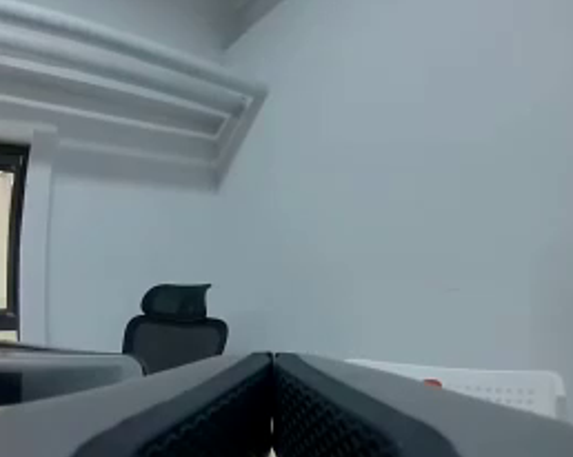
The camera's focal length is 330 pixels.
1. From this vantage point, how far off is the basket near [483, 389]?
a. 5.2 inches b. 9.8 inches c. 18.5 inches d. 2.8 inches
c
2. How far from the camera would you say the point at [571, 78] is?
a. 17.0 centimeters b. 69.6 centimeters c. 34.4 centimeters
b
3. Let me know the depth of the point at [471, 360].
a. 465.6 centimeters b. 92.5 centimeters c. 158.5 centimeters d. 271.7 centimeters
b
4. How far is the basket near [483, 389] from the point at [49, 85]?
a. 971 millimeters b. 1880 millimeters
b
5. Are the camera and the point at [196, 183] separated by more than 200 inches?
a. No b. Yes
a
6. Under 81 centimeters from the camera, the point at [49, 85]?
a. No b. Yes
a
